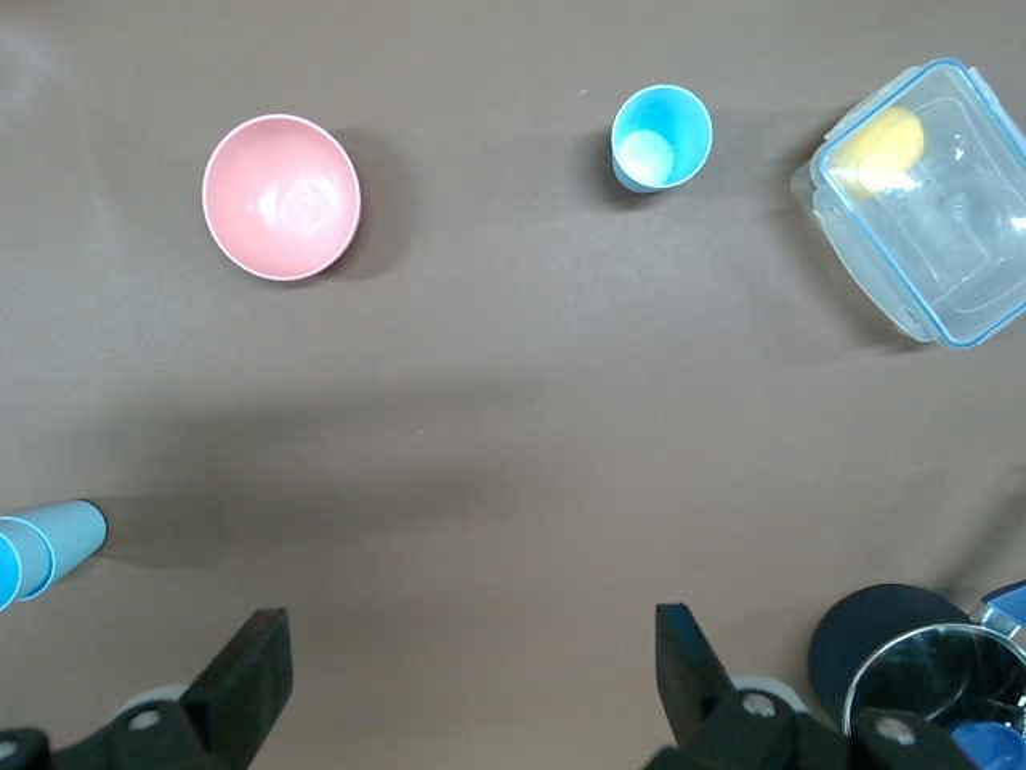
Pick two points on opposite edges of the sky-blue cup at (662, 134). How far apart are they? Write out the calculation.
True span ≈ 9.0 cm
Edges: (662, 85), (662, 190)
Apparent span = 190 - 85 = 105 px
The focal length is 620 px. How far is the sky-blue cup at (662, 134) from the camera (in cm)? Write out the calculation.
Depth = focal length * true span / apparent span = 620 * 9.0 / 105 = 53.1 cm
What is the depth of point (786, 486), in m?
0.58
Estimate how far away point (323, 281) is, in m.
0.57
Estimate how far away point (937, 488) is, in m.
0.58
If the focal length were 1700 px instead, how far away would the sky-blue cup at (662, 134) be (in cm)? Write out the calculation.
Depth = focal length * true span / apparent span = 1700 * 9.0 / 105 = 145.7 cm
